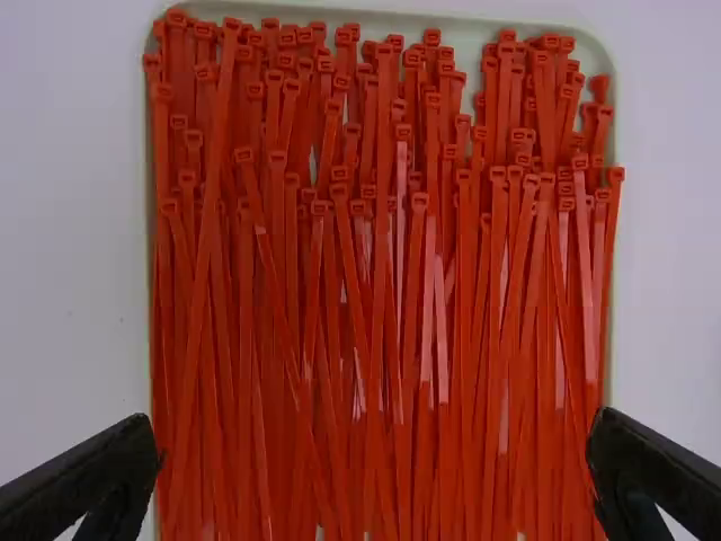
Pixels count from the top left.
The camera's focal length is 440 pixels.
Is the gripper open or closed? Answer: The gripper is open, with its fingers spread wide apart.
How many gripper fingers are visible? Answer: Two.
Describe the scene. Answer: A shallow, pale tray with rounded corners sits on a white surface, filled with many red cable ties. The ties lie roughly lengthwise, with their heads toward the top of the view. Two dark gripper fingers reach in from the lower left and lower right.
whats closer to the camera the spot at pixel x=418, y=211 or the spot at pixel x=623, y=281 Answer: the spot at pixel x=418, y=211
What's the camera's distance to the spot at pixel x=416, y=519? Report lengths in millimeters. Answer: 250 millimetres
